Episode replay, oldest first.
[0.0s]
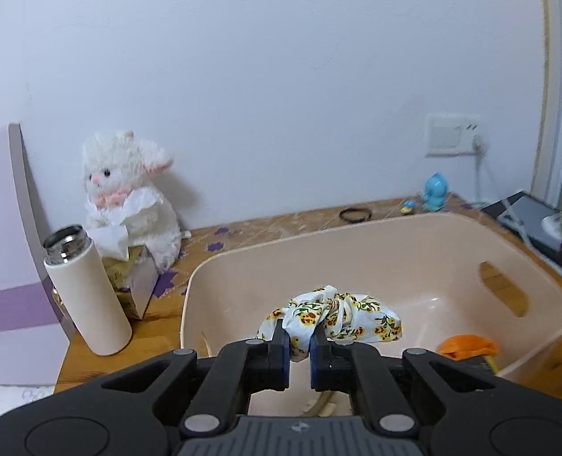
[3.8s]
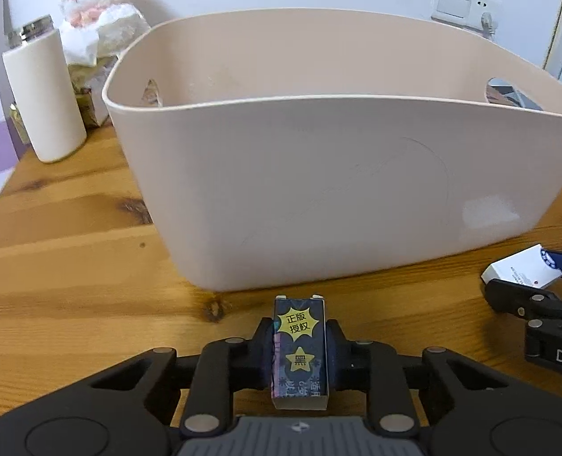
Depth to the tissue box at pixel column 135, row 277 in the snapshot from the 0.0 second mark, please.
About 408 mm.

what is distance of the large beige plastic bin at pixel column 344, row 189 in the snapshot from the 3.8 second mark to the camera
About 125 mm.

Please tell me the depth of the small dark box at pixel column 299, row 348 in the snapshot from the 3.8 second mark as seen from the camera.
About 117 mm.

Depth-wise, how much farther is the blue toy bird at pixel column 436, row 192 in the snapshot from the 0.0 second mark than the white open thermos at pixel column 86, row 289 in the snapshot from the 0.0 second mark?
About 271 mm.

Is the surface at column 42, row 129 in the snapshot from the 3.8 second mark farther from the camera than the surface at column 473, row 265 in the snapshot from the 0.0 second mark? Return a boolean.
False

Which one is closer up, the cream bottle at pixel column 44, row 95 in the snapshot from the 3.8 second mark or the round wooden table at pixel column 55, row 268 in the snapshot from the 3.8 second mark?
The round wooden table.

